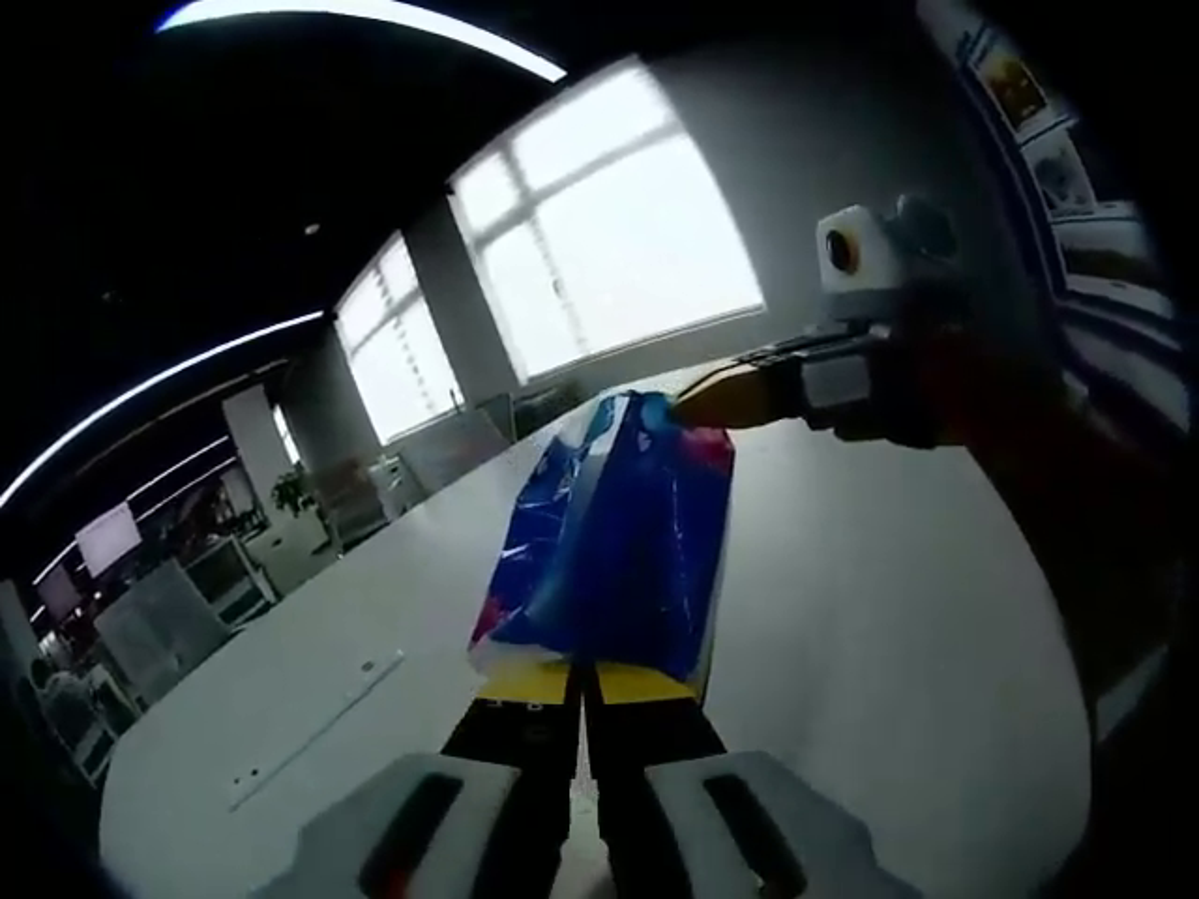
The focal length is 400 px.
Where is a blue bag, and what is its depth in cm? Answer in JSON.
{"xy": [606, 570], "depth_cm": 12.4}
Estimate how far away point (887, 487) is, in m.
0.319
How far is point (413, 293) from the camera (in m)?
3.077
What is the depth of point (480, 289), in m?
2.666
